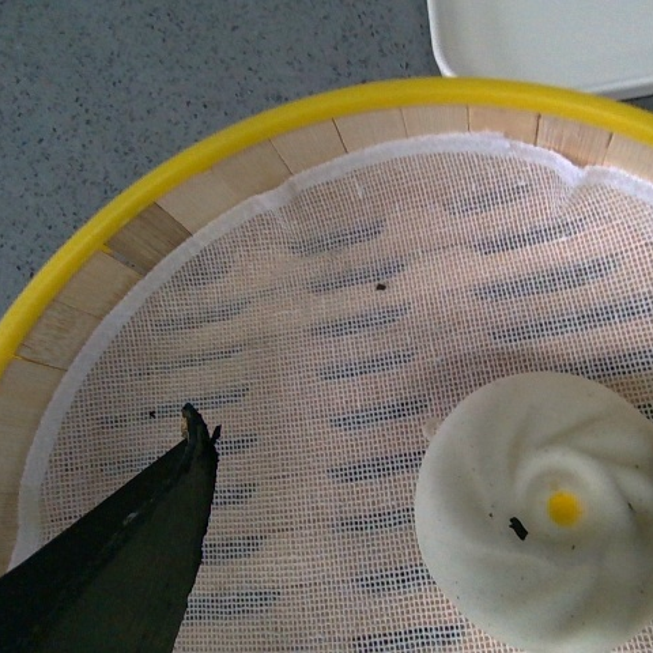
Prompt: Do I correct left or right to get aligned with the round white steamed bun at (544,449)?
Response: Right.

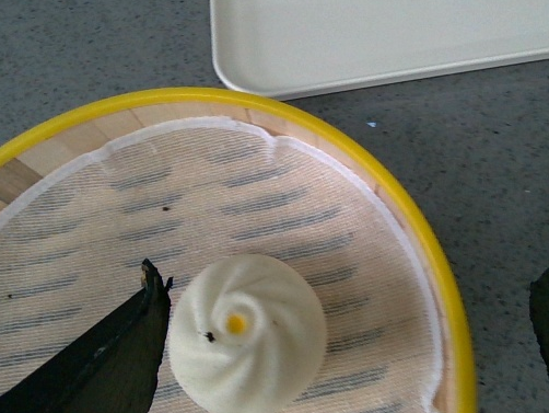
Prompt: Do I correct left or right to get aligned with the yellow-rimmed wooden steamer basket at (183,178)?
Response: Left.

